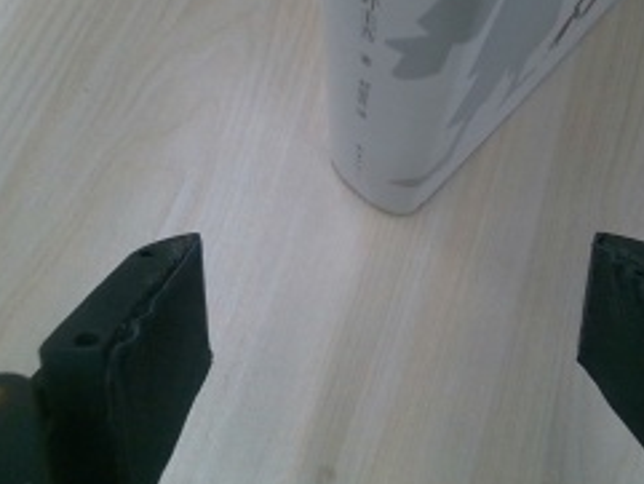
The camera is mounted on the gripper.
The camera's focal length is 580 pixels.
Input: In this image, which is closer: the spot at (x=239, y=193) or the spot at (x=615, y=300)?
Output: Of the spot at (x=239, y=193) and the spot at (x=615, y=300), the camera is closer to the spot at (x=615, y=300).
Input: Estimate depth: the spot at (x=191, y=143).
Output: Seen from the camera, the spot at (x=191, y=143) lies at a depth of 21.3cm.
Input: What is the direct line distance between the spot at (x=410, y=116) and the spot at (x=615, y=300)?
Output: A string stretched from the spot at (x=410, y=116) to the spot at (x=615, y=300) would measure 8.0cm.
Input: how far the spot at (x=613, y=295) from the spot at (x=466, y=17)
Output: A straight line from the spot at (x=613, y=295) to the spot at (x=466, y=17) would be 6.2cm long.
